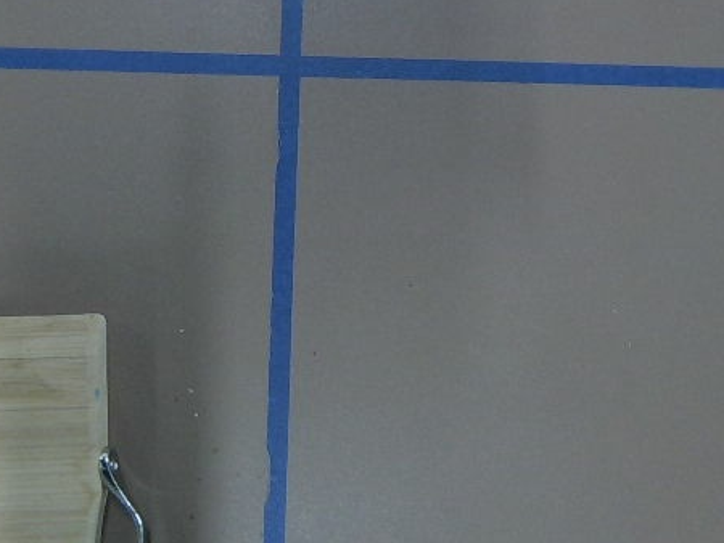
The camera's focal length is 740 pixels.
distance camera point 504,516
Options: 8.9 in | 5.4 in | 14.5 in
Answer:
14.5 in
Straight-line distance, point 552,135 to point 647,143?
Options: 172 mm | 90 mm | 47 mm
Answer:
47 mm
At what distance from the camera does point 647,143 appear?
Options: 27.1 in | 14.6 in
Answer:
14.6 in
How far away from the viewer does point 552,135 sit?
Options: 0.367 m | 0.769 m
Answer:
0.367 m
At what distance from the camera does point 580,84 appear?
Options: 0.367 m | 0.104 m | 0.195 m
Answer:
0.367 m
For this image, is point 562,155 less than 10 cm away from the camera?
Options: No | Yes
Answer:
No
